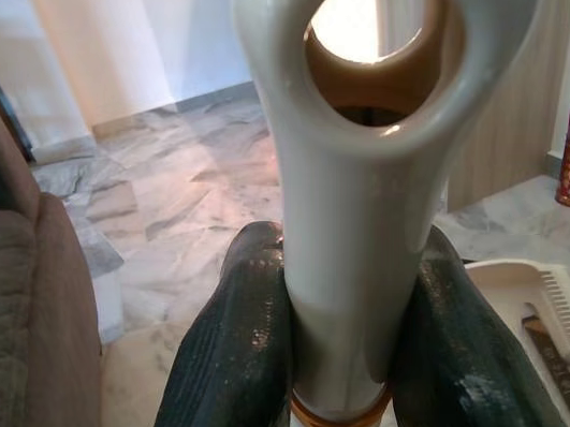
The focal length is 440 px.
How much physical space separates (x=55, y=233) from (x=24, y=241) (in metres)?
0.108

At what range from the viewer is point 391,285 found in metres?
0.063

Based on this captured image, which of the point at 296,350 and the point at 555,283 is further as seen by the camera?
the point at 555,283

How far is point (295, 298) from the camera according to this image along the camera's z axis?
6.9 cm

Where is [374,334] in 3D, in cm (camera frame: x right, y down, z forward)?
(1.4, 1.9, 6.9)

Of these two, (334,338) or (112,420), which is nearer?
(334,338)

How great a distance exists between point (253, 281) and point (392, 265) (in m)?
0.022

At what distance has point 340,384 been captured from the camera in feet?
0.256

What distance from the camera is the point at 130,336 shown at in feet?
4.000

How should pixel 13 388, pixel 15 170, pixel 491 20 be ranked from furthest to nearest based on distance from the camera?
pixel 15 170 → pixel 13 388 → pixel 491 20

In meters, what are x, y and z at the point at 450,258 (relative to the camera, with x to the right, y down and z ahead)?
(0.028, 0.008, 0.074)

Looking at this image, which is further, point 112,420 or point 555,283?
point 112,420

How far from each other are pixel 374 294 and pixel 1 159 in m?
1.000

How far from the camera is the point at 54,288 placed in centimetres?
83.8

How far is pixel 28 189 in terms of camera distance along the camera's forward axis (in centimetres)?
92.4

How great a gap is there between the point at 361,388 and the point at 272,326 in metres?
0.027

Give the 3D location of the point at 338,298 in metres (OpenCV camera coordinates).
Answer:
(0.008, 0.013, 0.064)

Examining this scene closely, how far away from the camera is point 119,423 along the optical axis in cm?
98.4

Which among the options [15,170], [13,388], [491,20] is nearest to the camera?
[491,20]

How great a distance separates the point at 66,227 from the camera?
99.6 cm

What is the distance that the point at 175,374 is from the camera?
0.062 m
